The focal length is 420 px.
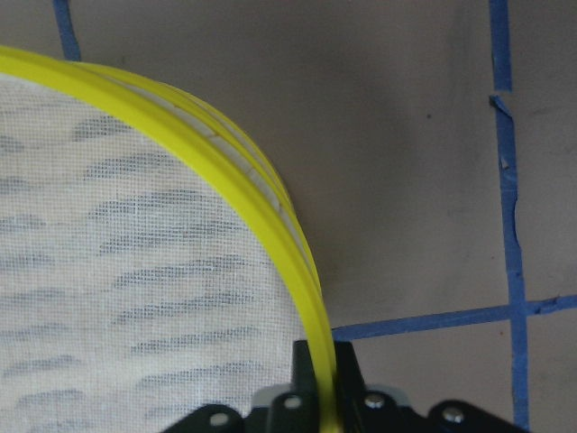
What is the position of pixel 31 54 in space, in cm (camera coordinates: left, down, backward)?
(7.0, -4.2, -11.0)

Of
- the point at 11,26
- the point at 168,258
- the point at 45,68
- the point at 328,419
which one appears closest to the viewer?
the point at 45,68

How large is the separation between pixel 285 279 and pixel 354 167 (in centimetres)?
13.9

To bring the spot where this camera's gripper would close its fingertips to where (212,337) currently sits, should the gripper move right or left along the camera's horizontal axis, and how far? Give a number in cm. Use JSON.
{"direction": "left", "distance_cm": 4.3}

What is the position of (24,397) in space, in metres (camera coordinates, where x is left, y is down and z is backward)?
(0.113, 0.077, -0.174)

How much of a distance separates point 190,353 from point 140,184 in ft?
0.229

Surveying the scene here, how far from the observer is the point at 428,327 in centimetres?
26.4

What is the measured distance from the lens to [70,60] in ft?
0.786

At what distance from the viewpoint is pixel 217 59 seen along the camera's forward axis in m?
0.237

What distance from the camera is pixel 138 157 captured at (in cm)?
15.0

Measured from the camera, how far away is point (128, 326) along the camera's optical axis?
0.554 feet

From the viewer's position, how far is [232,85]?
0.787ft

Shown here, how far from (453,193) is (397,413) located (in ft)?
0.551

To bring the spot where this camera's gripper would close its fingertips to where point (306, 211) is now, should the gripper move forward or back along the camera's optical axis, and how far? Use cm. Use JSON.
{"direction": "forward", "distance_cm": 9.3}

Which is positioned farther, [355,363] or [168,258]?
[168,258]

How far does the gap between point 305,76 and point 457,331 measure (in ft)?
0.602

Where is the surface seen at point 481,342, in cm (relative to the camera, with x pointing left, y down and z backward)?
(-12.0, 8.2, -26.5)

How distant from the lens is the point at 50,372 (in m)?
0.173

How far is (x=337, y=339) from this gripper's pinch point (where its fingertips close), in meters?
0.112

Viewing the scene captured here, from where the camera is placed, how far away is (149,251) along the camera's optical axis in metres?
0.161

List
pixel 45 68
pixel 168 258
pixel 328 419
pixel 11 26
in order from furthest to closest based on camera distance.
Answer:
pixel 11 26, pixel 168 258, pixel 328 419, pixel 45 68

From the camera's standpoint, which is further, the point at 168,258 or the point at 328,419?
the point at 168,258

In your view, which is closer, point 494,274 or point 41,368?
point 41,368

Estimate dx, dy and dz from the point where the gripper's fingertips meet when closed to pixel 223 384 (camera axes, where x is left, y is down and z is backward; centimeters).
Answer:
(3.9, 0.8, -0.7)

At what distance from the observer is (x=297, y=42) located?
0.234 m
